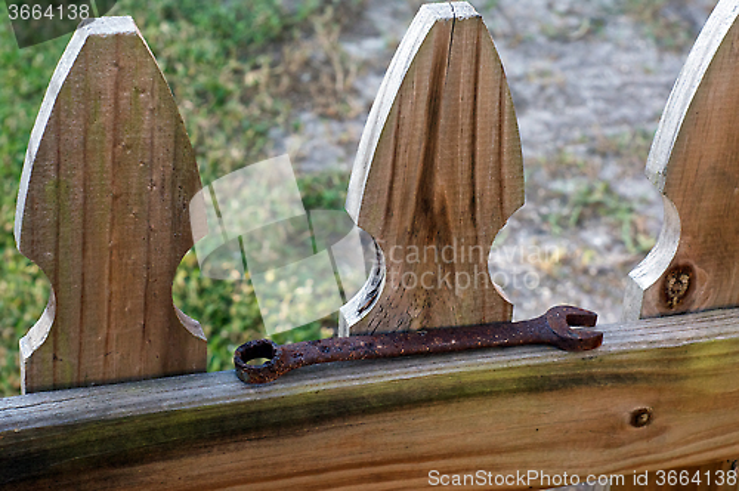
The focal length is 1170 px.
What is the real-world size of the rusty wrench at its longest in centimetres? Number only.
17.0
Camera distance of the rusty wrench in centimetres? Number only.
54.5
